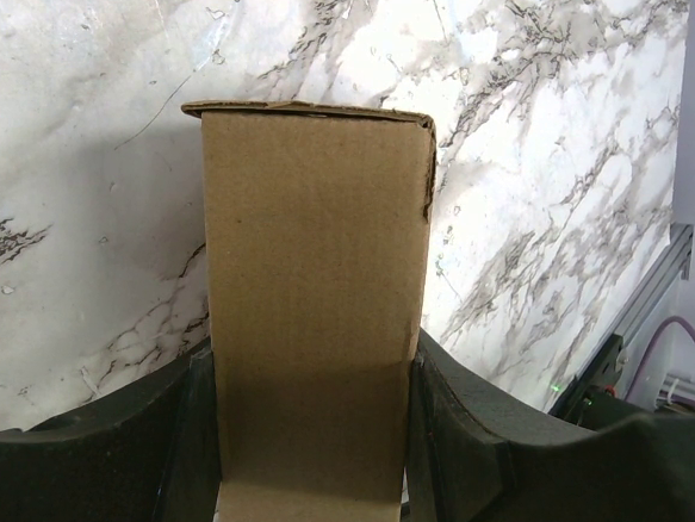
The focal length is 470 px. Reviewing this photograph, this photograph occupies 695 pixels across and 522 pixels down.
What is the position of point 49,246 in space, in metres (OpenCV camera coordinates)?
(-0.091, -0.005, 0.140)

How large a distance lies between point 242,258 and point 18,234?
7.9 cm

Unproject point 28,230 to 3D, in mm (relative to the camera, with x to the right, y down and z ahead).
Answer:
(-94, -9, 135)

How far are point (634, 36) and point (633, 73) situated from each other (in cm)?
2.9

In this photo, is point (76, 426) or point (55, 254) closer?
point (76, 426)

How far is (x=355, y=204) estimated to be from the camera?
3.99 inches

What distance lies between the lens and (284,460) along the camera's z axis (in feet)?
0.397

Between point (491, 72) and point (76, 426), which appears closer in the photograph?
point (76, 426)

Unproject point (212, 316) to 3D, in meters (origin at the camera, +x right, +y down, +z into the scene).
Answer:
(-0.032, 0.013, 0.109)

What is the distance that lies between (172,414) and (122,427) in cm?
1.9

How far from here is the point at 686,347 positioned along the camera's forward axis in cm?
70.8

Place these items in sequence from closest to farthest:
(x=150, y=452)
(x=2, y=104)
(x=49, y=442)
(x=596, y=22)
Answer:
(x=49, y=442) → (x=150, y=452) → (x=2, y=104) → (x=596, y=22)

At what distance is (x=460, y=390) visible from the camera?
0.090 meters

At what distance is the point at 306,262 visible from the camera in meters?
0.105

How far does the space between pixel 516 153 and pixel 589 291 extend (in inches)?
8.36

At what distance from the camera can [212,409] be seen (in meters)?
0.114

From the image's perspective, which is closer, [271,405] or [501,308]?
[271,405]

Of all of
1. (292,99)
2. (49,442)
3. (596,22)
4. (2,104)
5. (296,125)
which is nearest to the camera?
(49,442)

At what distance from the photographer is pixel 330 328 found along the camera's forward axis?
11.0 cm

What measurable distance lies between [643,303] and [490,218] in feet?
1.275

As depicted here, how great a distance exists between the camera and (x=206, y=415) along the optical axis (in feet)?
0.358

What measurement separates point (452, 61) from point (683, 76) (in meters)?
0.400

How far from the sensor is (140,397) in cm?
8.5
